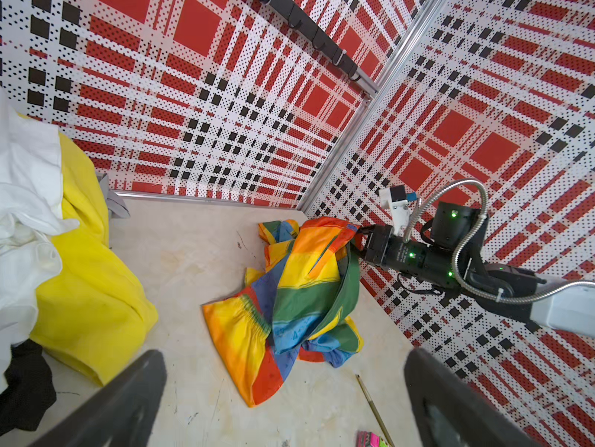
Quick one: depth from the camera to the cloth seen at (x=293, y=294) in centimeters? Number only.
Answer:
41.0
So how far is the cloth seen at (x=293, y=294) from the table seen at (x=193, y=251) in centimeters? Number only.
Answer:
23.6
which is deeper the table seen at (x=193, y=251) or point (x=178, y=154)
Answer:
point (x=178, y=154)
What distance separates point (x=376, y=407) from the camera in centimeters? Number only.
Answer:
48.4
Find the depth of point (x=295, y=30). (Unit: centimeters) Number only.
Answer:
54.5
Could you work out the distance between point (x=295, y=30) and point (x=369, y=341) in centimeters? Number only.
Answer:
68.3
